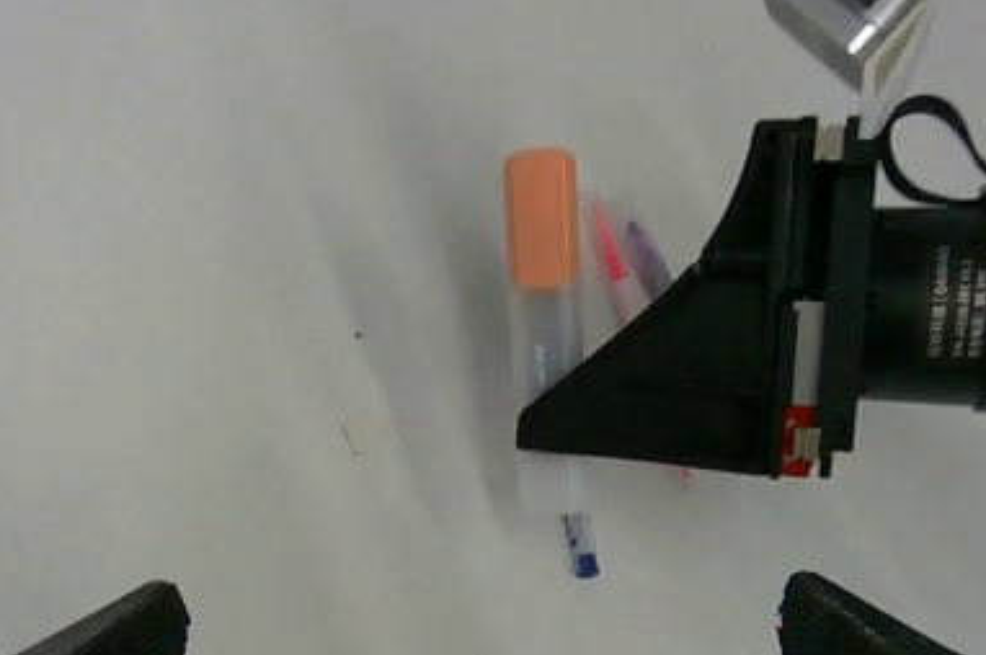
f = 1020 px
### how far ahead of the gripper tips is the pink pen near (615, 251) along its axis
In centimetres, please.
29.2 centimetres.

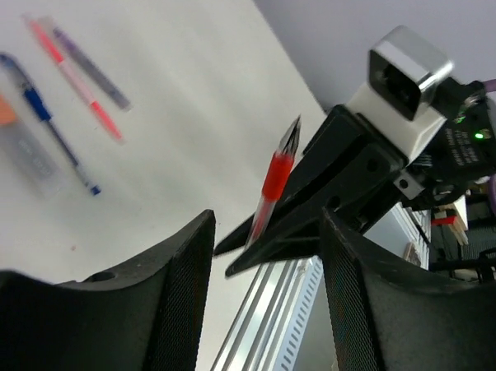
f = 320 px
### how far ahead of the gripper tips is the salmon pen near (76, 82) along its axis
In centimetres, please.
21.0 centimetres.

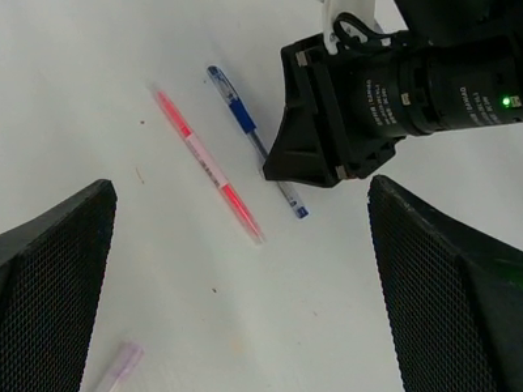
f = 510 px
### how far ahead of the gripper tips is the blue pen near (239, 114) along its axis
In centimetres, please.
20.5 centimetres.

